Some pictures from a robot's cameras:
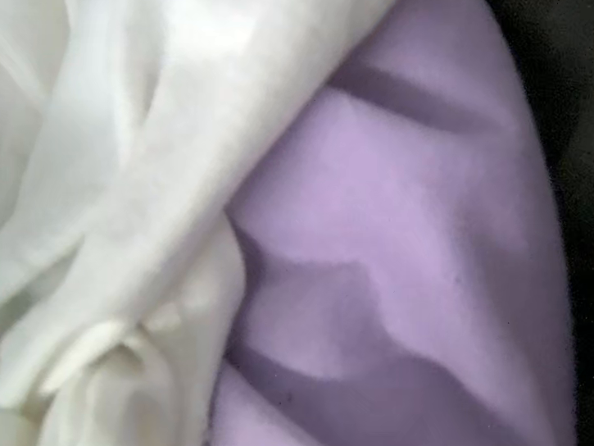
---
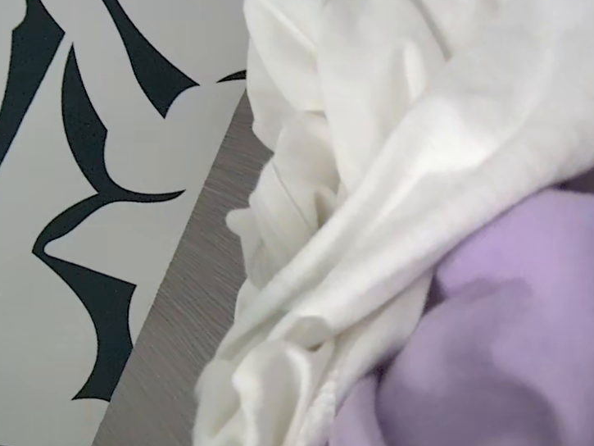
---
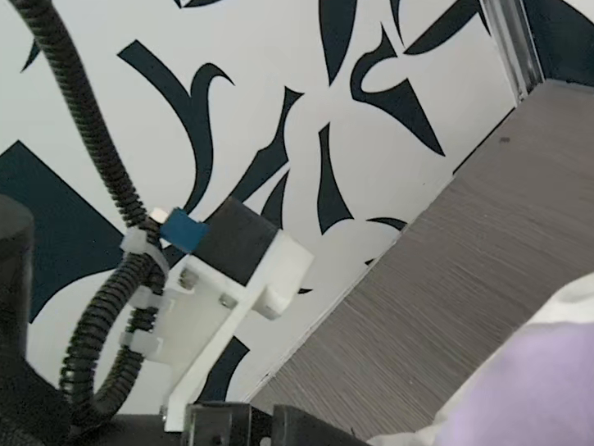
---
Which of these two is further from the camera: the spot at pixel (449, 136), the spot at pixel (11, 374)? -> The spot at pixel (449, 136).
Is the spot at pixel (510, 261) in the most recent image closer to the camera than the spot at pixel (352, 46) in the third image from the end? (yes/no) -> No.
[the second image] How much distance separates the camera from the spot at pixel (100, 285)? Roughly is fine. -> 56cm.
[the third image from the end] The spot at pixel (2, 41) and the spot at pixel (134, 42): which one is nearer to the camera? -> The spot at pixel (134, 42).
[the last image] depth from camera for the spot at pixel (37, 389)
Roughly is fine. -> 19cm.
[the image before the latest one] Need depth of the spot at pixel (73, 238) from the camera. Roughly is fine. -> 54cm.
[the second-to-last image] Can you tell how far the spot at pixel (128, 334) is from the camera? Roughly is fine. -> 58cm.
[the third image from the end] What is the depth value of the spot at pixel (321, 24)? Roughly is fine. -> 9cm.
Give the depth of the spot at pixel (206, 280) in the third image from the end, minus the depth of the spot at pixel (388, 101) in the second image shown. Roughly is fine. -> -9cm.
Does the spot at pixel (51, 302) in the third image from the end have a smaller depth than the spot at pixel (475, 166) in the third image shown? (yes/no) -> Yes.
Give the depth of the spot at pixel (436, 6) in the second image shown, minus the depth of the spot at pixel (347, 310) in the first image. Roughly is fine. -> 11cm.
